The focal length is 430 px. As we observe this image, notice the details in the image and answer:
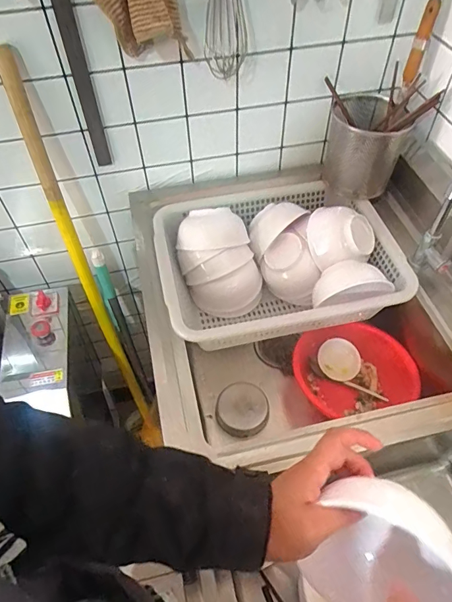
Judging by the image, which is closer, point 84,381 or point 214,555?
point 214,555

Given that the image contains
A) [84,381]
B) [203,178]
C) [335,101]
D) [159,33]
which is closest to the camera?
[159,33]

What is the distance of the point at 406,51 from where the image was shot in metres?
0.84

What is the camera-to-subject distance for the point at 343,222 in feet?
2.68

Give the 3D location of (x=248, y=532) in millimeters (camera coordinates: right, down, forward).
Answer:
(19, 192, 353)

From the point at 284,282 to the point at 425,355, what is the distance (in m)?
0.32

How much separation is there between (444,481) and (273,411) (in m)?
0.32

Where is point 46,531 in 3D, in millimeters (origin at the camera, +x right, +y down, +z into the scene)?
(-139, 178, 330)

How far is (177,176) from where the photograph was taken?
949mm

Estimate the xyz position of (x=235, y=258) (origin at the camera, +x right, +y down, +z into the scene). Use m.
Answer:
(0.019, -0.082, 0.826)

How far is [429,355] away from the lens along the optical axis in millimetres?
854

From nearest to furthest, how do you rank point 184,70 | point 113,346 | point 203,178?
point 184,70 < point 203,178 < point 113,346

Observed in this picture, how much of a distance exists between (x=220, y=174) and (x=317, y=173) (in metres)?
0.22

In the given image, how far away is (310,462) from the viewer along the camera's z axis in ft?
1.27

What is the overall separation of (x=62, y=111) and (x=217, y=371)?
2.103ft

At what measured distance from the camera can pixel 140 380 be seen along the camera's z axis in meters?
1.23

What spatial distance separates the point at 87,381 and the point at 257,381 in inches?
30.97

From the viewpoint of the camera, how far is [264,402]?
2.652 ft

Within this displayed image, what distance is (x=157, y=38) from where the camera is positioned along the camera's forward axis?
0.69 meters

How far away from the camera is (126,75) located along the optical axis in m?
0.76

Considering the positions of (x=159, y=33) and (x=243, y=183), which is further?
(x=243, y=183)

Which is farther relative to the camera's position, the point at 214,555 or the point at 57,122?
the point at 57,122

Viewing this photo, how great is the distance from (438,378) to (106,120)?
0.83m
